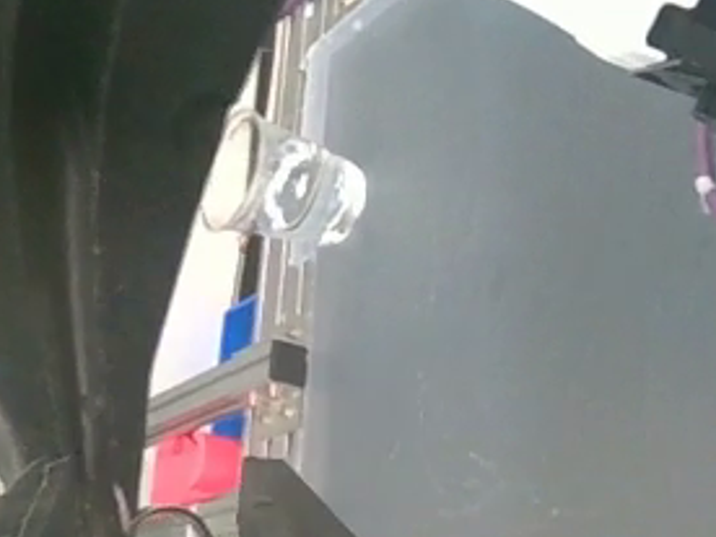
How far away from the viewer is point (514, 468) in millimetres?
597

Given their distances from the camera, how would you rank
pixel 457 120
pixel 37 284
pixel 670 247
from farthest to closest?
1. pixel 457 120
2. pixel 670 247
3. pixel 37 284

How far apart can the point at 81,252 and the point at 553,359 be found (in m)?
0.489

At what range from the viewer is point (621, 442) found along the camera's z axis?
0.543 meters

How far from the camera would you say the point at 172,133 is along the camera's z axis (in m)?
0.121

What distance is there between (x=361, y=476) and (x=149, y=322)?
58.3 cm

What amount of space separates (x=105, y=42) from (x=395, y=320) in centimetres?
62.9

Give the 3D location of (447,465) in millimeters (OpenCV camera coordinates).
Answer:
(47, 111, 644)

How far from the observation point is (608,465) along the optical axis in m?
0.544

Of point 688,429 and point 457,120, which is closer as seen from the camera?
point 688,429

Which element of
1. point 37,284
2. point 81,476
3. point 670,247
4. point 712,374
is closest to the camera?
point 37,284

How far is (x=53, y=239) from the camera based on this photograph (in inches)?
4.90

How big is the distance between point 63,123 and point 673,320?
459mm

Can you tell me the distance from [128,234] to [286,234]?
0.699 meters

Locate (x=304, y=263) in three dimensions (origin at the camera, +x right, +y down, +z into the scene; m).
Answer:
(-0.043, -0.003, 0.851)

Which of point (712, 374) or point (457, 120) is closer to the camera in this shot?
point (712, 374)

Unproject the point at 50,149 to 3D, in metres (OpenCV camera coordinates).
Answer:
(-0.033, -0.013, 0.116)

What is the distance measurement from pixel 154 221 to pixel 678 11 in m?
0.269

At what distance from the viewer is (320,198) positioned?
0.812m

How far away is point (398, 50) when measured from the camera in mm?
824

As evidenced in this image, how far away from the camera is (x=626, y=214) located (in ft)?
1.913

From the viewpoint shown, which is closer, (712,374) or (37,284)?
(37,284)

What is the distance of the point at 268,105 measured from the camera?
94.3cm
